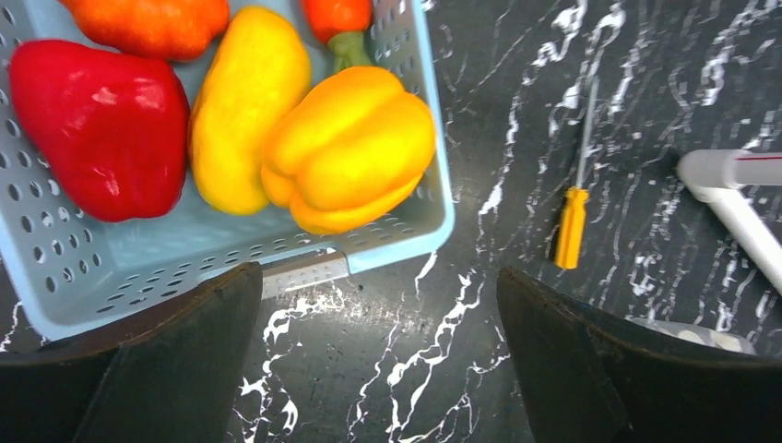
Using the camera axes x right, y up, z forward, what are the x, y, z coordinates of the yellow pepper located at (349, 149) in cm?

(-1.5, 3.3, 17.6)

